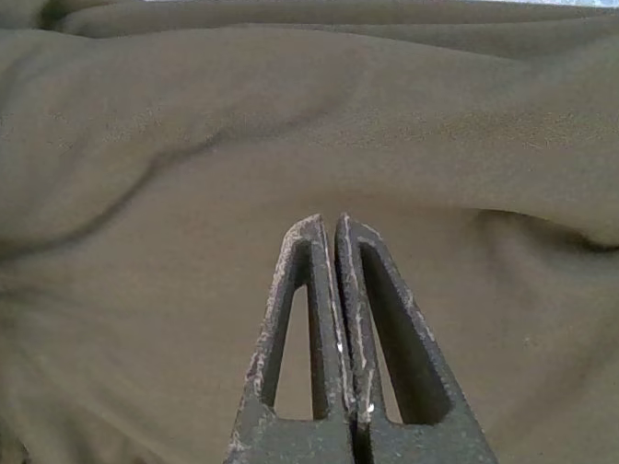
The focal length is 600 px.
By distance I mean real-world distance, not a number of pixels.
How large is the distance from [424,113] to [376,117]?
0.050 ft

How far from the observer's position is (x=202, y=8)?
0.745 feet

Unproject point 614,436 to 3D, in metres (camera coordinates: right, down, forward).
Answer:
(0.104, 0.070, 0.206)

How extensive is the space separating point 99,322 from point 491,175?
0.528ft

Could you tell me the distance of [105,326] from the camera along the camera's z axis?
237 mm

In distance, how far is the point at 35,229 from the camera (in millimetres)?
233

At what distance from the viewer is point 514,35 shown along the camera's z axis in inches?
7.88

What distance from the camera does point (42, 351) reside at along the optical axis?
0.249 meters

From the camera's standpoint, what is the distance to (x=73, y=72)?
0.701 ft

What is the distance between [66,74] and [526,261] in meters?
0.175

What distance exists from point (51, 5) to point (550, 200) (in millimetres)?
203

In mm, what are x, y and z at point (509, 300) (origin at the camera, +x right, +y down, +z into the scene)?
(67, 23, 202)

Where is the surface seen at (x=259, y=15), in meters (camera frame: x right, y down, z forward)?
(-0.020, -0.082, 0.225)

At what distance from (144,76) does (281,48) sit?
0.166ft

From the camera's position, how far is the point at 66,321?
24.1 cm

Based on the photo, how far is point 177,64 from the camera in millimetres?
206

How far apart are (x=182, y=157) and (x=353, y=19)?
81mm

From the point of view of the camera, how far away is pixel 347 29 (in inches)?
8.45
